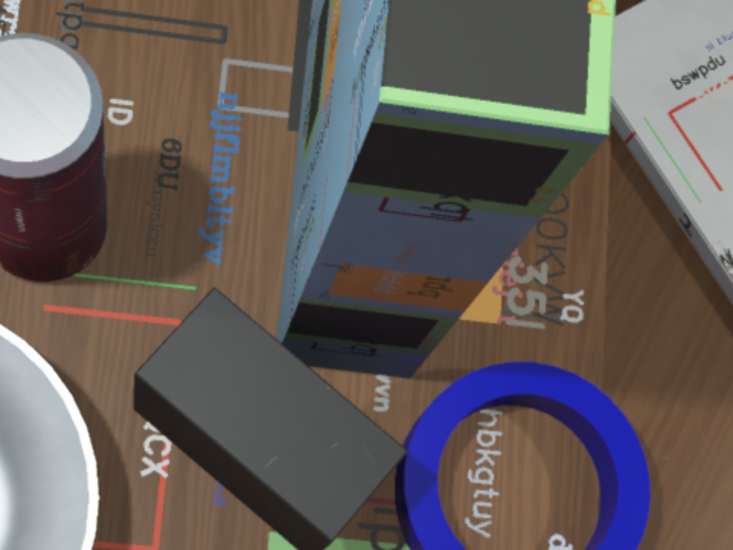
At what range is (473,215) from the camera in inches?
17.63

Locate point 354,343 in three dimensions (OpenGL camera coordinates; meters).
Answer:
(-0.005, -0.027, -0.598)

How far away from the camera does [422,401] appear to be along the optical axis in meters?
0.645

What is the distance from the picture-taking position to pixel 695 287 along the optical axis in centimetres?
68.2

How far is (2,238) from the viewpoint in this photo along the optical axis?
1.914ft

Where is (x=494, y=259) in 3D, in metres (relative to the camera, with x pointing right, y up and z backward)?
(0.041, 0.005, -0.485)

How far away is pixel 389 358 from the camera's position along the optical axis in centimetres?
61.7

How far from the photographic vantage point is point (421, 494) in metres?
0.609

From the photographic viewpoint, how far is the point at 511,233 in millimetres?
460

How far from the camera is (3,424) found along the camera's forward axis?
1.980 ft

